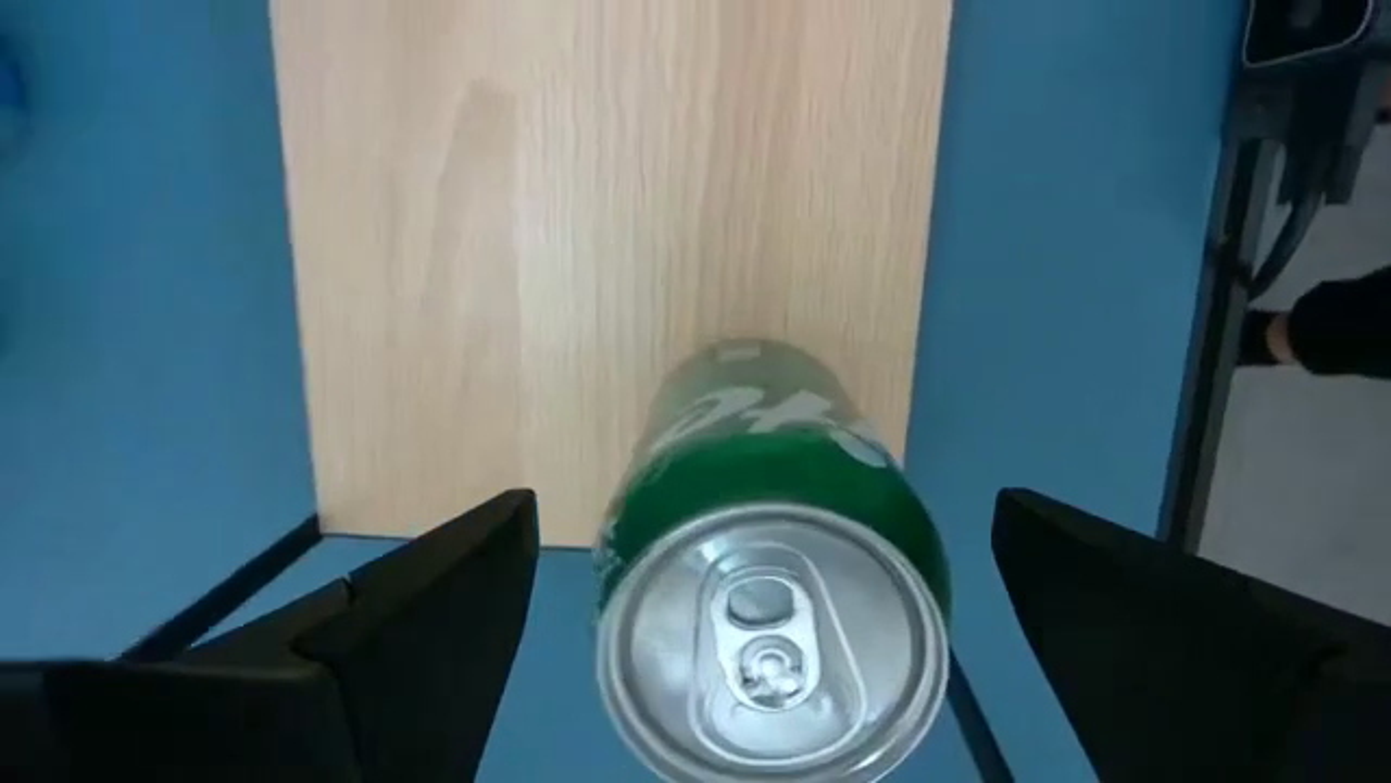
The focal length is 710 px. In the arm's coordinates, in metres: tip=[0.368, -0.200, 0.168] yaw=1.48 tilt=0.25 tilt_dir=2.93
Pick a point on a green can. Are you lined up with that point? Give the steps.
Green can: at (774, 577)
Spot straight below the gripper: (766, 516)
Offset right in the picture ~ -0.001 m
Offset up in the picture ~ -0.004 m
Picture right, in the arm's axes = (cos(yaw), sin(yaw)) = (cos(1.48), sin(1.48)) = (0.091, 0.996)
Picture up, in the arm's axes = (-sin(yaw), cos(yaw)) = (-0.996, 0.091)
Move = offset right * picture right + offset up * picture up = -0.001 * (0.091, 0.996) + (-0.004) * (-0.996, 0.091) = (0.004, -0.001) m
Target = tip + move = (0.368, -0.200) + (0.004, -0.001) = (0.372, -0.201) m
Length of the move = sqrt(0.004**2 + (-0.001)**2) = 0.004 m
Lined up (within 0.02 m)? 0.004 < 0.02, so yes
